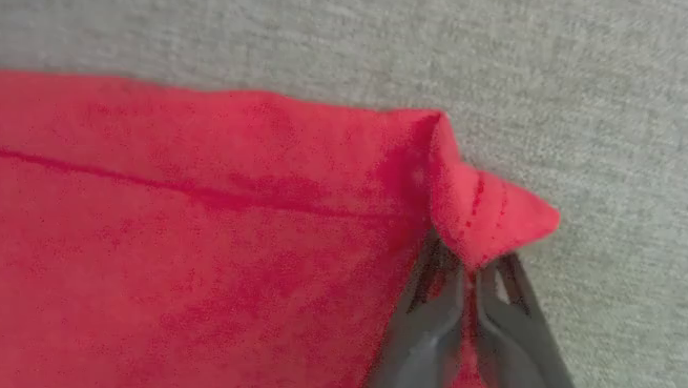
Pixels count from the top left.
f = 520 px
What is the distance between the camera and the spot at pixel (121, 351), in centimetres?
10.6

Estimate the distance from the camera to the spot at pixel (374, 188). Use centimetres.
9.4

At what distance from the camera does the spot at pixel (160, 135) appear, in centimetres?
9.5

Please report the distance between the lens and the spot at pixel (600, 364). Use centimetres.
9.8

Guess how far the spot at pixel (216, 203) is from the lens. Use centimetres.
9.9

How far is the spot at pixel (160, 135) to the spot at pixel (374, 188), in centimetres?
3.7

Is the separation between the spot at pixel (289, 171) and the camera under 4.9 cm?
no

